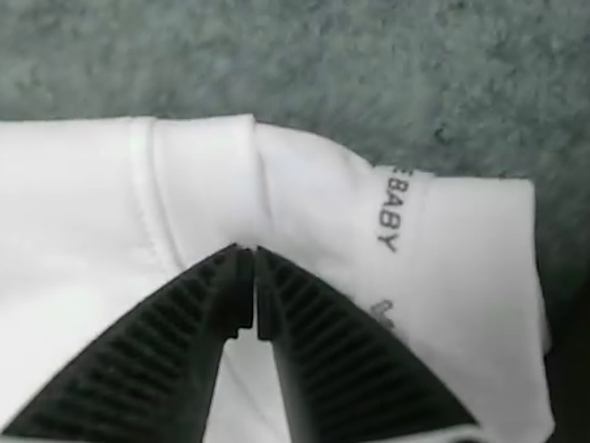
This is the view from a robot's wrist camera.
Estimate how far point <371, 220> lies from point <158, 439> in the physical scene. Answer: About 2.2 inches.
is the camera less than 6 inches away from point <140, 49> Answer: Yes.
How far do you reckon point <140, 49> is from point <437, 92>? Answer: About 2.3 inches.
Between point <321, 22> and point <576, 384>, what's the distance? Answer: About 3.5 inches.
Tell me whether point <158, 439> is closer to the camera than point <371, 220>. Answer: Yes.
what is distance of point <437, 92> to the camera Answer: About 4.4 inches.
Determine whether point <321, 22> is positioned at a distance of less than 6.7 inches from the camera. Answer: Yes.
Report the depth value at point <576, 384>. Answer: About 4.8 inches.
